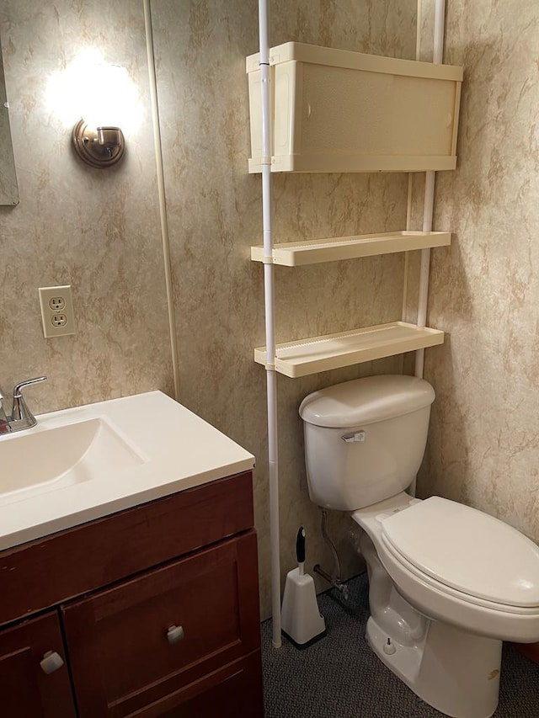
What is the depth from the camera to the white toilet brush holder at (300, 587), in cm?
175.5
